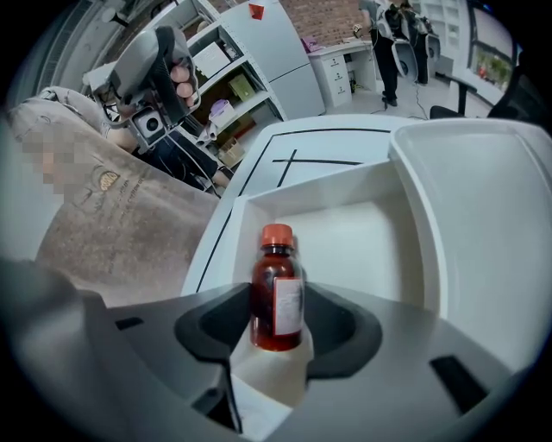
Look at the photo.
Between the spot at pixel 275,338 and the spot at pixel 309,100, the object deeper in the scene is the spot at pixel 309,100.
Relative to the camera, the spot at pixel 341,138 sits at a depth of 173 mm.
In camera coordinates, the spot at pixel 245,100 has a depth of 1177 mm.
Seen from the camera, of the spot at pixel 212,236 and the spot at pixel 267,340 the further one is the spot at pixel 212,236.
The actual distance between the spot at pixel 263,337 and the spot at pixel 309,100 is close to 1902 mm.
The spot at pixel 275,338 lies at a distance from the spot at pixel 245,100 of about 1868 mm.
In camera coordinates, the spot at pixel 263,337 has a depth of 78 mm.
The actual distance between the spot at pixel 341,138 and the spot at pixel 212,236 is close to 279 mm.
